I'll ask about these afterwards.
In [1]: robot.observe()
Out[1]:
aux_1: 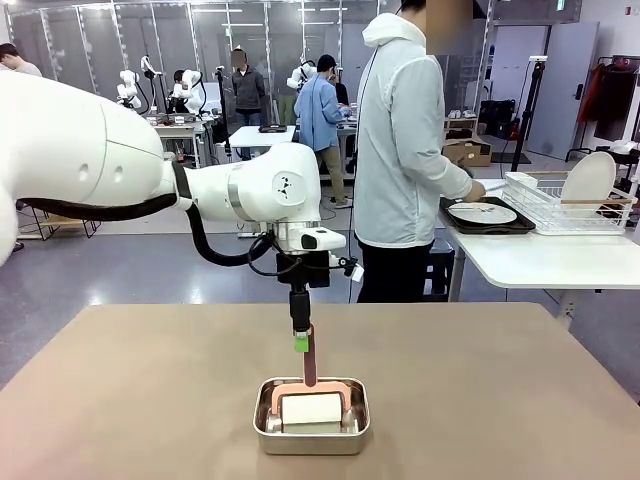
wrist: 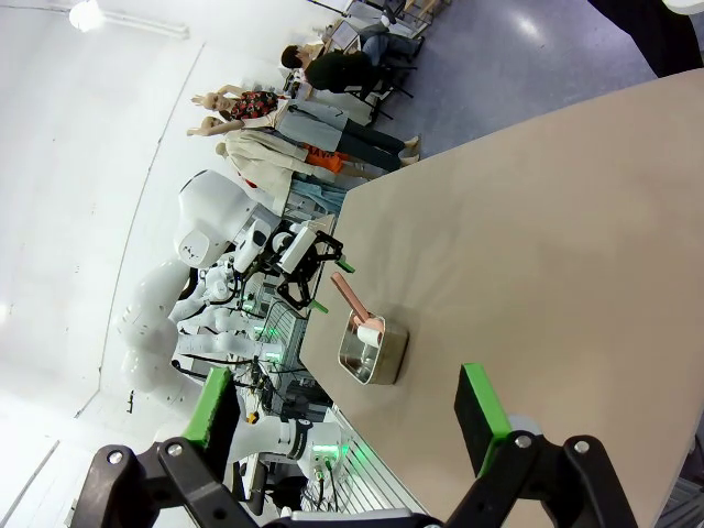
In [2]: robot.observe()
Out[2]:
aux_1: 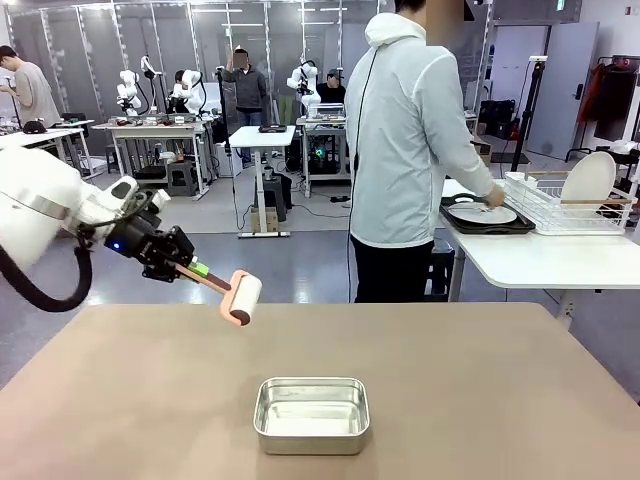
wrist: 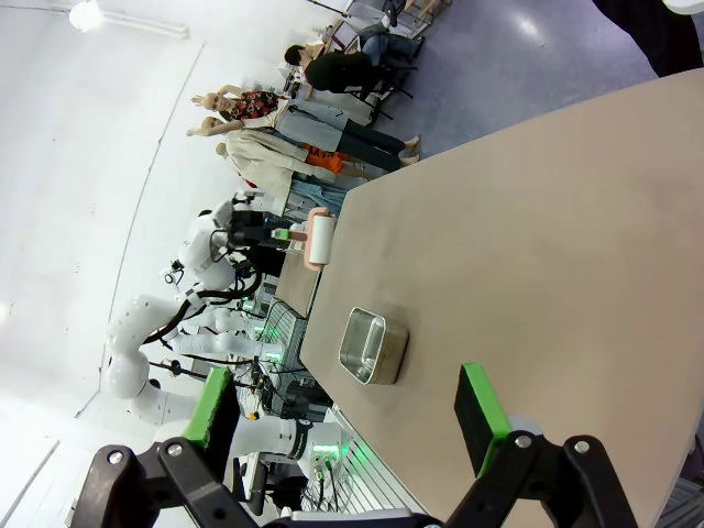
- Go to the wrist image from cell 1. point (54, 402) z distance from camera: 11.9 ft
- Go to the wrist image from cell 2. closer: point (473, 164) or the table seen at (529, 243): The table seen at (529, 243)
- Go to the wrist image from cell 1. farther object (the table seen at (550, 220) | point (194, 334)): Point (194, 334)
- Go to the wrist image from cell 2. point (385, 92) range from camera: 13.8 ft
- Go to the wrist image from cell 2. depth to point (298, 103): 8.5 ft
